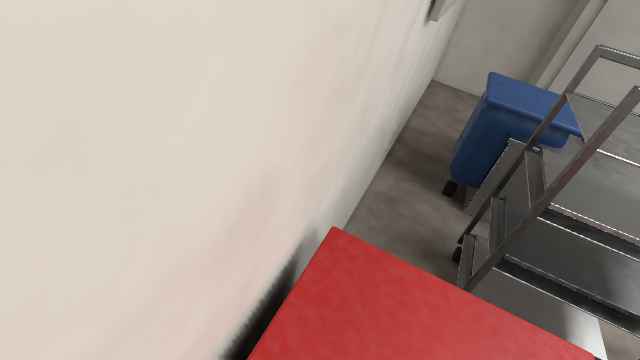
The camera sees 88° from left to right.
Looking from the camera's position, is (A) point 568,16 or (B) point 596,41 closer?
(B) point 596,41

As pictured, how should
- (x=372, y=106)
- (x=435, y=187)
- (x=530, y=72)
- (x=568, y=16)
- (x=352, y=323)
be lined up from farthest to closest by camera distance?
(x=530, y=72) > (x=568, y=16) > (x=435, y=187) > (x=372, y=106) > (x=352, y=323)

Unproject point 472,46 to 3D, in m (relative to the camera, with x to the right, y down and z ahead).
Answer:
(2.304, -2.017, 5.055)

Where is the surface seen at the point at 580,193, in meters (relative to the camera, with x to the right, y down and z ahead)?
(1.243, 0.064, 1.596)

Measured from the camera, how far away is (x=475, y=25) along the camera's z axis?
4901 mm

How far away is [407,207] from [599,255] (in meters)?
1.33

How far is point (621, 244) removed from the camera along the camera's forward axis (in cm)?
145.4

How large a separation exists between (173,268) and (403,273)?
2.831 ft

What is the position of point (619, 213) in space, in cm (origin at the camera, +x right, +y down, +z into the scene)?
(136.9, 15.3, 152.9)

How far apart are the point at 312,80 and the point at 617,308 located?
190.3 cm

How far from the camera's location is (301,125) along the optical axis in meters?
0.73

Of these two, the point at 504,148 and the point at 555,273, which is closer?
the point at 555,273

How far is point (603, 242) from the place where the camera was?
4.721ft

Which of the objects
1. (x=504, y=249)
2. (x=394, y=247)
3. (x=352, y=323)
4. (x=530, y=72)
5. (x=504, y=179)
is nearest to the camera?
(x=352, y=323)

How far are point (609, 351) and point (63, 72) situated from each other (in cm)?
311.2

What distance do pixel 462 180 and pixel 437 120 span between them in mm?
1669

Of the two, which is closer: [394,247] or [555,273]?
[555,273]

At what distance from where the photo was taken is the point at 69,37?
0.23 meters

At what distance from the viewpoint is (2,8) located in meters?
0.19

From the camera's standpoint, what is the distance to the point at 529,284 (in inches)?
66.33

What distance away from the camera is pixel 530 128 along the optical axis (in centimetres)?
248.7

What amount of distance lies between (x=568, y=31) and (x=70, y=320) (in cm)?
533.4

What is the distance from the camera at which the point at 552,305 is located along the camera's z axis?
6.601ft
